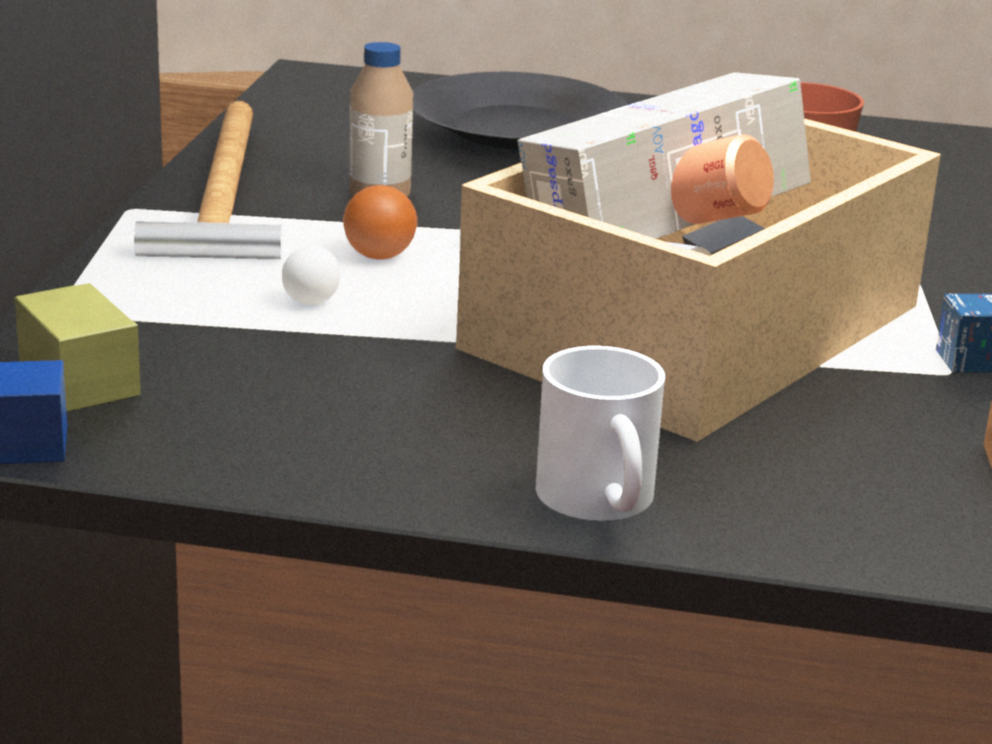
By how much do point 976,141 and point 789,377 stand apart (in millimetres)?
614

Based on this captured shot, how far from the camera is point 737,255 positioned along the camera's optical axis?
113.4 centimetres

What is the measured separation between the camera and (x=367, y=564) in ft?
3.497

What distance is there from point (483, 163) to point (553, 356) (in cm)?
57.7

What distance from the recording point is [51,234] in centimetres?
170.8

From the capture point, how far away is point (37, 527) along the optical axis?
5.765 ft

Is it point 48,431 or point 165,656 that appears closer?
point 48,431

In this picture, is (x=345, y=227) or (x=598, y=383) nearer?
(x=598, y=383)

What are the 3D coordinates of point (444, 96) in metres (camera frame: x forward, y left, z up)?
(1.760, 0.050, 0.263)

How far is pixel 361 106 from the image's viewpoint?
150.5 centimetres

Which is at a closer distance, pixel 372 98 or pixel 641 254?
pixel 641 254

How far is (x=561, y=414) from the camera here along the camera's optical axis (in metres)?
1.055

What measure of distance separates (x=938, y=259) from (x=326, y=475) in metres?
0.604

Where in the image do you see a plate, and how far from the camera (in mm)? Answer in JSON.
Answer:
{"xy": [510, 105], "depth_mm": 1780}

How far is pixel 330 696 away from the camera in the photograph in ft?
8.090

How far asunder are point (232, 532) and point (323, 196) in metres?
0.526

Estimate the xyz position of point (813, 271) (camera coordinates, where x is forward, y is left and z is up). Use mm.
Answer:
(1225, -211, 67)

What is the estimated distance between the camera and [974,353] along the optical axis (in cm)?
127.3

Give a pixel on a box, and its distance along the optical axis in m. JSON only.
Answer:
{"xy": [650, 144], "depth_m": 1.218}
